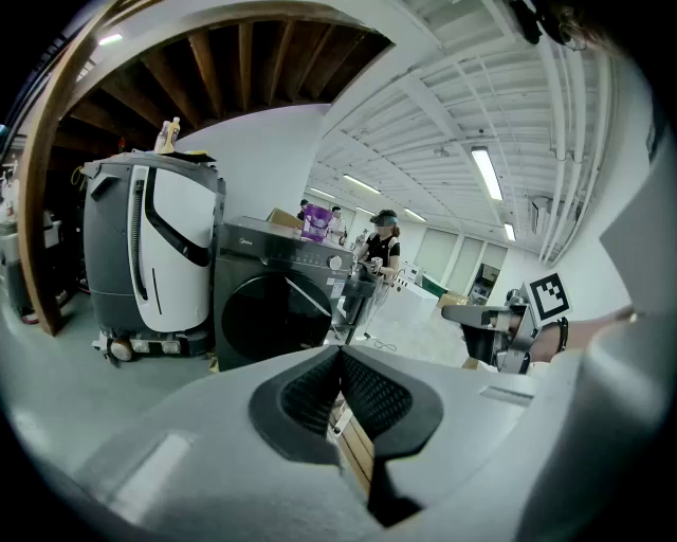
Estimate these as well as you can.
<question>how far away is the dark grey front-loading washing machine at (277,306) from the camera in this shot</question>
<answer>Somewhere near 25 inches.</answer>
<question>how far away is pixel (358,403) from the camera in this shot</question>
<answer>Somewhere near 3 inches.</answer>
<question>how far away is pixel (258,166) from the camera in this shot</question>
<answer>Somewhere near 59 inches.</answer>
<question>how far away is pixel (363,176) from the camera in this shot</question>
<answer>Somewhere near 158 inches.</answer>
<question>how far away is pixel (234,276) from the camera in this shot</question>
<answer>Somewhere near 22 inches.</answer>
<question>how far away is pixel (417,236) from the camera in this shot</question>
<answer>Somewhere near 243 inches.</answer>
